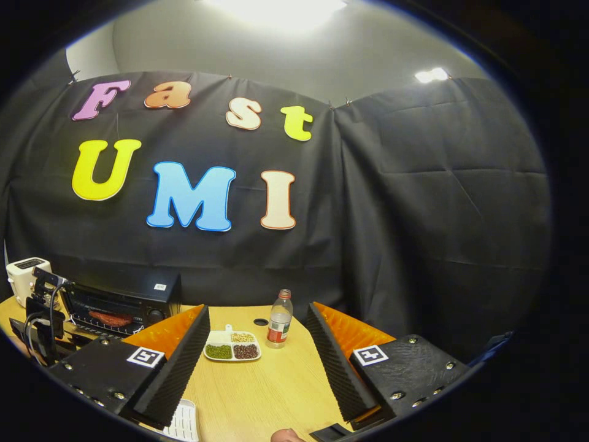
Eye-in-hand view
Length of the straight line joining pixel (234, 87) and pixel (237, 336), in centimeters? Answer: 120.9 centimetres
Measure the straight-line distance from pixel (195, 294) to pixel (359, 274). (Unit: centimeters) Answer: 73.2 centimetres
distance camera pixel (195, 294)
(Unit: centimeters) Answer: 65.5 centimetres
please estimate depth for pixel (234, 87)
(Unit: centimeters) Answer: 76.9 centimetres
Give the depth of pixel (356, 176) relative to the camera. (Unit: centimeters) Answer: 97.5 centimetres
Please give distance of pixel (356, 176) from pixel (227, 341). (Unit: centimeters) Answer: 97.3 centimetres
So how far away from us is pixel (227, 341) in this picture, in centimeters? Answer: 42.4 centimetres
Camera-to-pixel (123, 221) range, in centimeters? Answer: 55.4 centimetres
